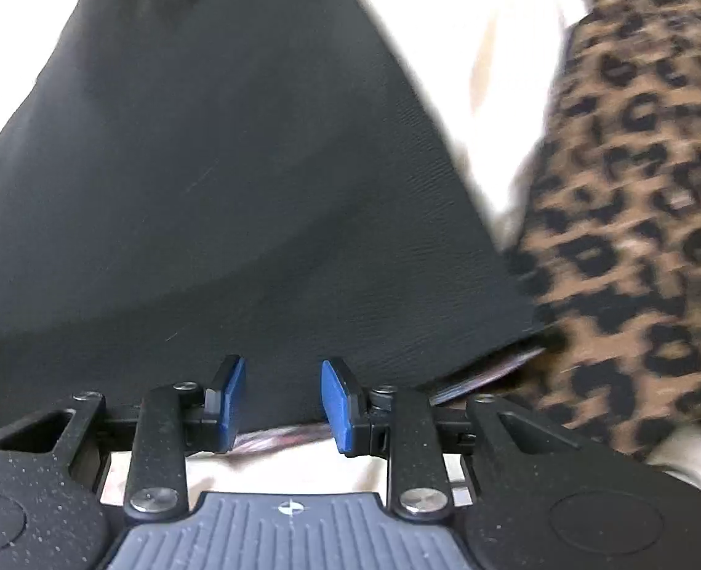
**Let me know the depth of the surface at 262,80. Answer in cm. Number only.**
27.8

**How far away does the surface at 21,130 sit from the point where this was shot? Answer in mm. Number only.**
275

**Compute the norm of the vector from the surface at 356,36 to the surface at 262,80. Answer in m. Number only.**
0.070

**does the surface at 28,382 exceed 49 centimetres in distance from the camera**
no

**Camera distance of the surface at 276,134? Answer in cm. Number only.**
25.8

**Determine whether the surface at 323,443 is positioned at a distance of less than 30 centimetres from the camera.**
yes

